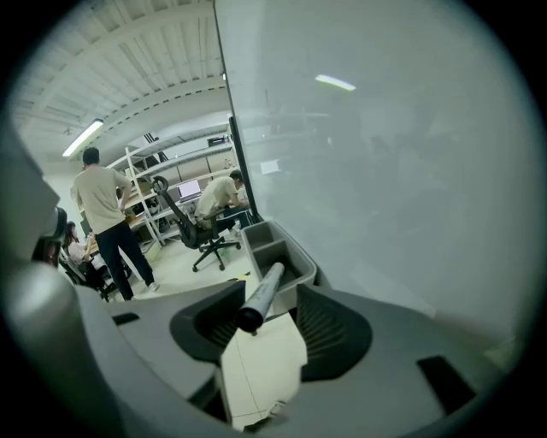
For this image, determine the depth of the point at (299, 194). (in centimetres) about 13.6 cm
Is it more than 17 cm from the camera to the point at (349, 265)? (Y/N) N
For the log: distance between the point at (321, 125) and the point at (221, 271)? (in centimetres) about 163.1 cm
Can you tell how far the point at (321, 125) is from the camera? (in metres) about 0.072 m
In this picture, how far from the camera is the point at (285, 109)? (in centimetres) about 9.9 cm
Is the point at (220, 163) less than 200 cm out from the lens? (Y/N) N
